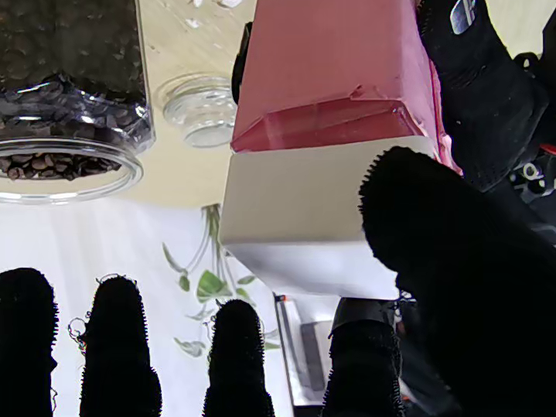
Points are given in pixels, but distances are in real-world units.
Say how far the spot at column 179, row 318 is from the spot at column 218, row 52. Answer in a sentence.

A straight line from the spot at column 179, row 318 to the spot at column 218, row 52 would be 65.1 centimetres long.

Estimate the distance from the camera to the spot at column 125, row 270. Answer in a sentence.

The camera sees the spot at column 125, row 270 at a depth of 75.1 centimetres.

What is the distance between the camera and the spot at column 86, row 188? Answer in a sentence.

The estimated depth of the spot at column 86, row 188 from the camera is 25.0 centimetres.

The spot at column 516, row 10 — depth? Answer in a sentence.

The spot at column 516, row 10 sits 40.1 centimetres from the camera.

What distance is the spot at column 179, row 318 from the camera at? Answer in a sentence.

The depth of the spot at column 179, row 318 is 88.3 centimetres.

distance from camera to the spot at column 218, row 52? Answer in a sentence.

The spot at column 218, row 52 lies at roughly 37.3 centimetres from the camera.

